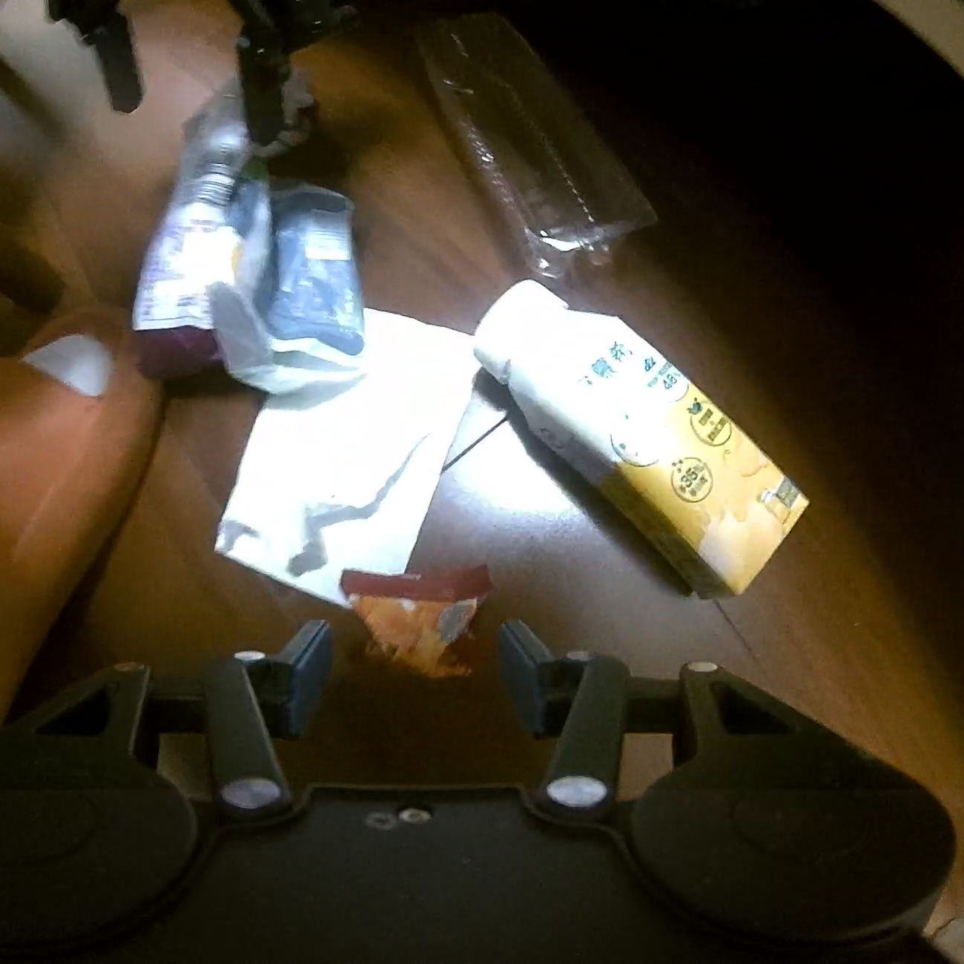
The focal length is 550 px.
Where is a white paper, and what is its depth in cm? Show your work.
Pixel: (339, 473)
Edge pixels: (296, 587), (398, 315)
Size in the image = sqrt((398 - 296)^2 + (587 - 315)^2) = 290 px
Physical size ≈ 13.9 cm
Distance from the camera = focal length * physical size / size in the image = 550 * 13.9 / 290 = 26.4 cm
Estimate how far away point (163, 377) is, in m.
0.26
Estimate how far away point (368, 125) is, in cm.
27.5
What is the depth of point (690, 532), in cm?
18.8
